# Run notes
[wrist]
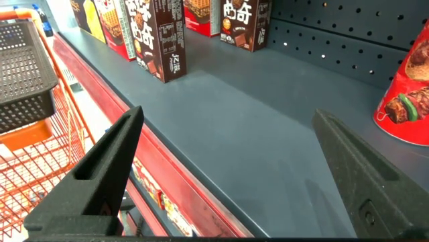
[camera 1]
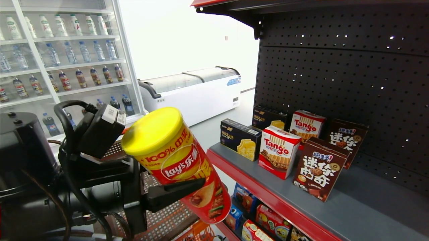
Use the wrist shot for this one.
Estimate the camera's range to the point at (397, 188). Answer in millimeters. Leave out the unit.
73

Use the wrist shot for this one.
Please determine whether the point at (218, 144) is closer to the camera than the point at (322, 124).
No.

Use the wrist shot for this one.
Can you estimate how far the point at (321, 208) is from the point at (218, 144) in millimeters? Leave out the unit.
128

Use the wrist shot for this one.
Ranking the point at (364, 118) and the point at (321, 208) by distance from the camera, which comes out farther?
point at (364, 118)

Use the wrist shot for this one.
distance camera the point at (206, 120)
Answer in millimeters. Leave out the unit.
303

